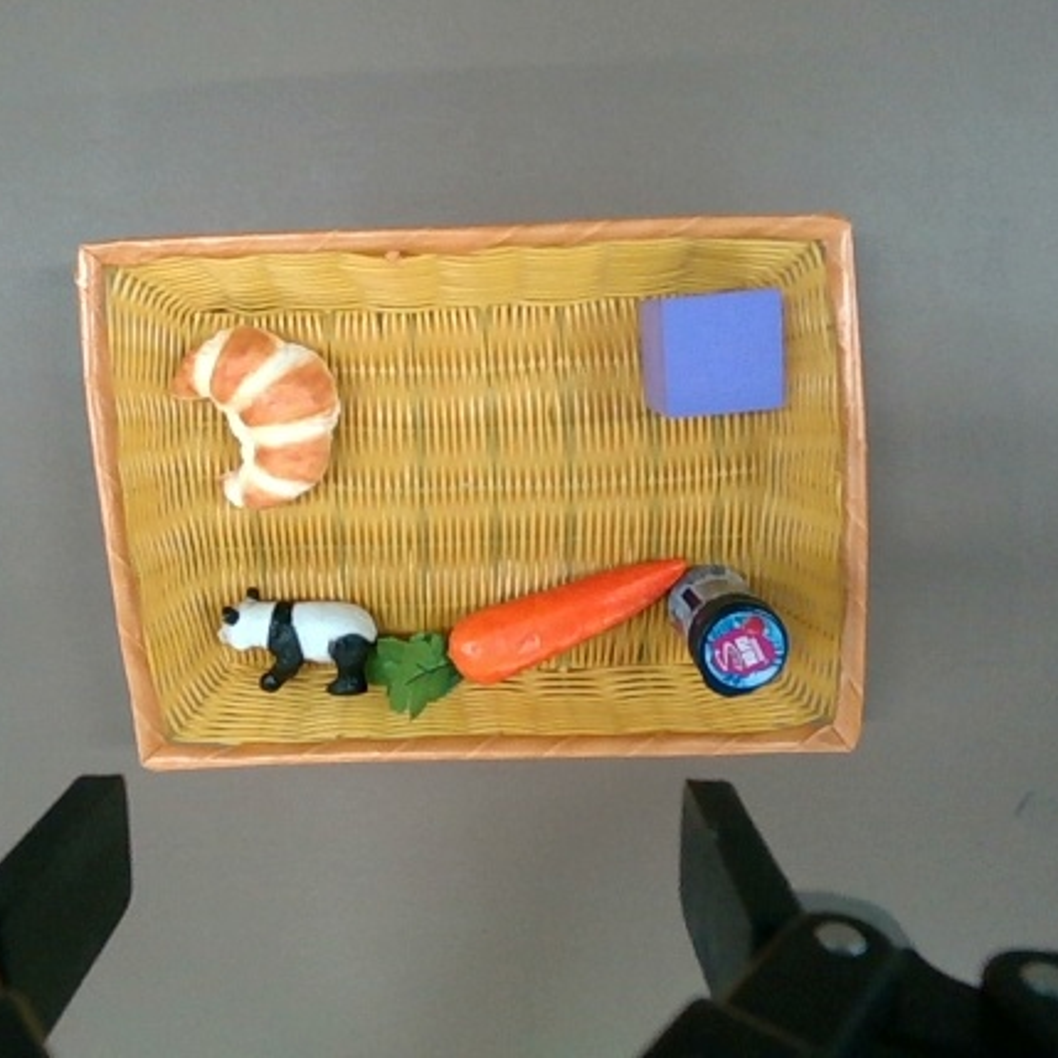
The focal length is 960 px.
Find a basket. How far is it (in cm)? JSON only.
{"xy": [501, 467], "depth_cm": 55.8}
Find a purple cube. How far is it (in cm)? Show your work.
Location: (711, 344)
Endpoints: (641, 359), (784, 348)
Size in pixels = √((784 − 641)² + (359 − 348)²) = 143 px
True size ≈ 7.3 cm
Distance from the camera = focal length × true size ÷ size in pixels = 960 × 7.3 ÷ 143 = 49.0 cm
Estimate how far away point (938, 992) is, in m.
0.104
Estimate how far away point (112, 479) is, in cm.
50.2
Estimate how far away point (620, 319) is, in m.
0.544
